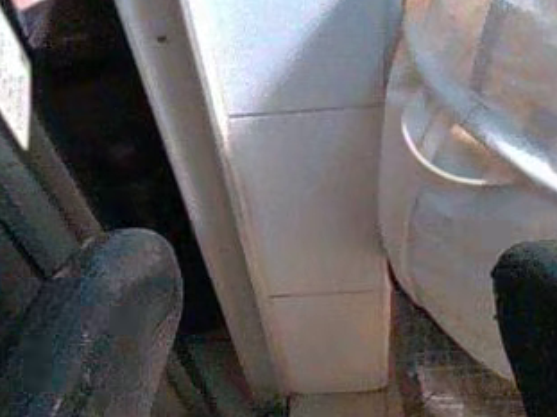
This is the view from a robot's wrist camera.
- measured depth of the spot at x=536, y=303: 9 centimeters.
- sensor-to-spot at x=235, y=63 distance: 51 centimeters.
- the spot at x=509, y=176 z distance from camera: 40 centimeters.
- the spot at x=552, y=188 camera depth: 38 centimeters.
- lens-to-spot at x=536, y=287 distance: 9 centimeters.
